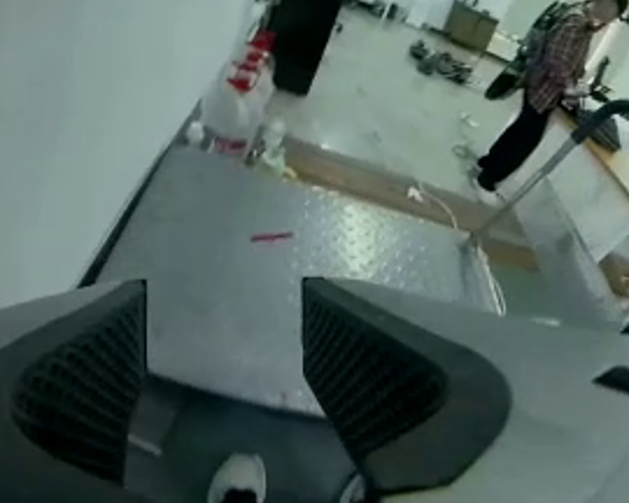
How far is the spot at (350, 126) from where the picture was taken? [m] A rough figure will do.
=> 2.5
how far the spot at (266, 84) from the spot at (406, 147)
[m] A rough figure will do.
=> 1.4
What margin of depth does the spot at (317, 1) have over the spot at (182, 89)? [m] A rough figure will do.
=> 0.9
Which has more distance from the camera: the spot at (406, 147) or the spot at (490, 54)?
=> spot at (490, 54)
